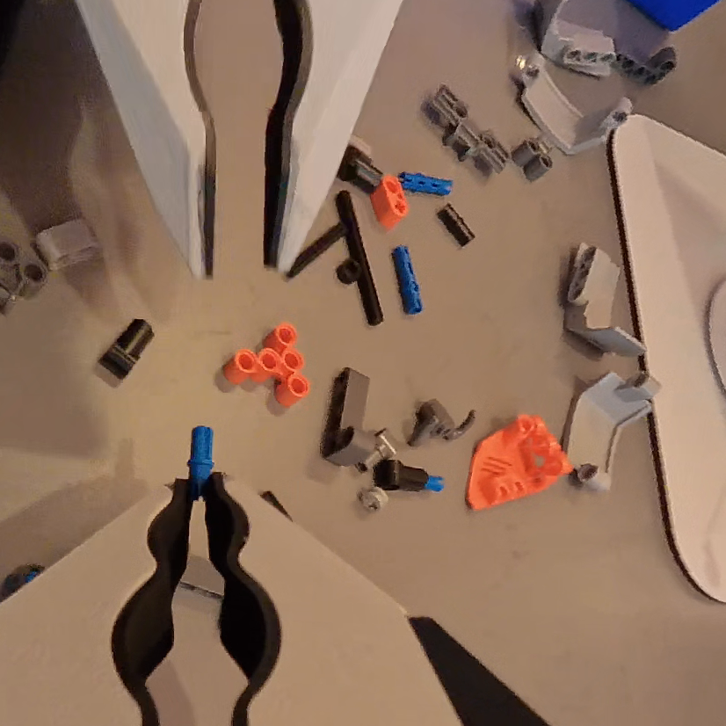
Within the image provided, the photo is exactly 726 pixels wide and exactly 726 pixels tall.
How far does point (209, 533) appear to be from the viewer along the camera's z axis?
12.4cm

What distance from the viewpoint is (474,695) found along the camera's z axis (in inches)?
3.20

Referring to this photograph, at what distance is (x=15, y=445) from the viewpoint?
16.3 cm

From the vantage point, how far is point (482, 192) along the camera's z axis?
12.57 inches

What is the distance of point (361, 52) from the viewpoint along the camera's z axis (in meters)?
0.148

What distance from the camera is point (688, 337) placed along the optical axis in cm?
36.6

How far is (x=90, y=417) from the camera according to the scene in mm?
179
